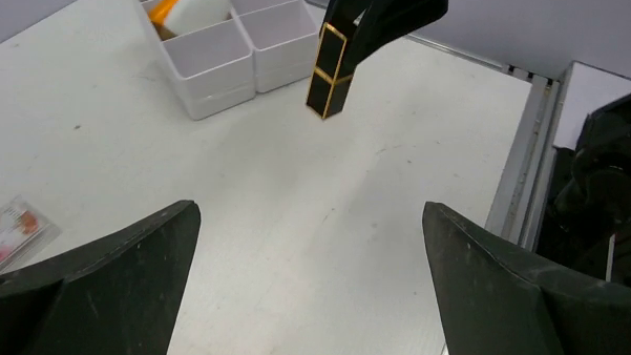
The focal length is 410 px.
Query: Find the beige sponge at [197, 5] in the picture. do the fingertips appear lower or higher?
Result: In the picture, the fingertips appear lower than the beige sponge at [197, 5].
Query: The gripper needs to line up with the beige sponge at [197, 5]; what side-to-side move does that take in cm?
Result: From here, 14.3 cm to the left.
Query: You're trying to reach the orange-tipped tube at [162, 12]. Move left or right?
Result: Hmm, left.
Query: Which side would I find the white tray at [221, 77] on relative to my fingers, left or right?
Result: Left.
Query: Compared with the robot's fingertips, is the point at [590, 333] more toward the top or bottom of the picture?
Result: The point at [590, 333] is closer to the bottom edge than the robot's fingertips.
